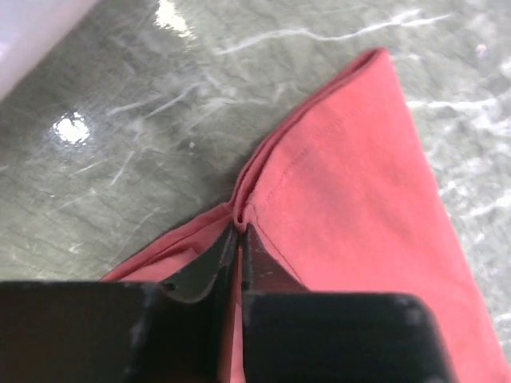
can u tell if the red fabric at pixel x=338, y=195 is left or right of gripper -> right
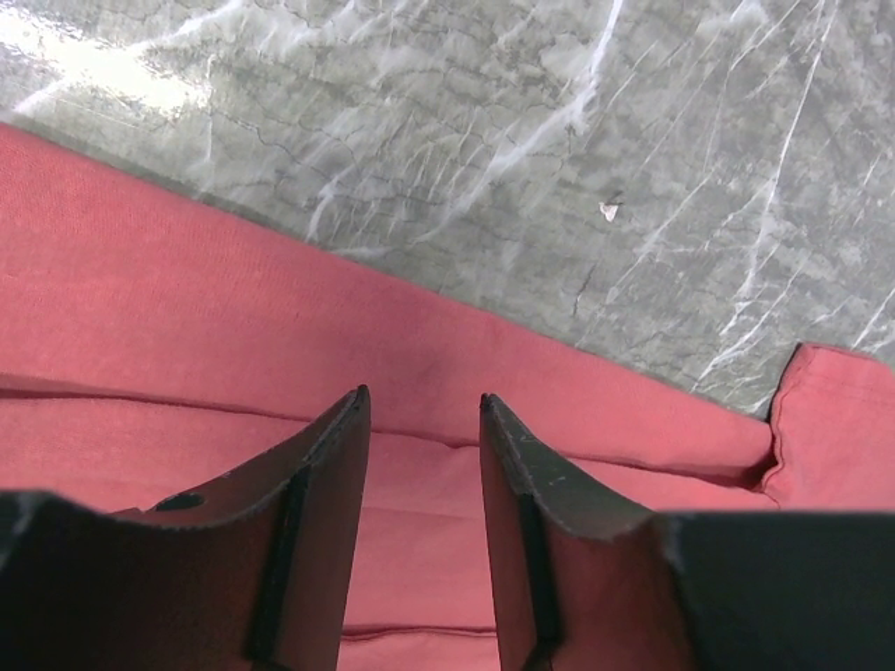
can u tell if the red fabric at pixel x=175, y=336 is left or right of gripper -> left
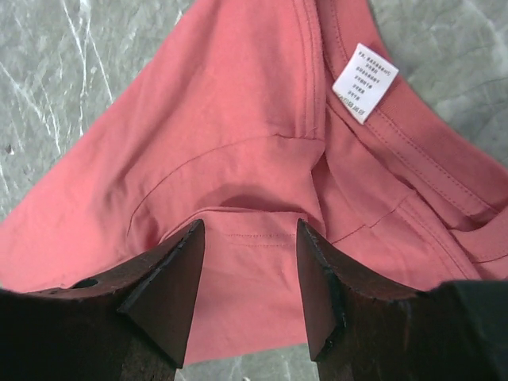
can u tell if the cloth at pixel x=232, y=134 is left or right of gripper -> left
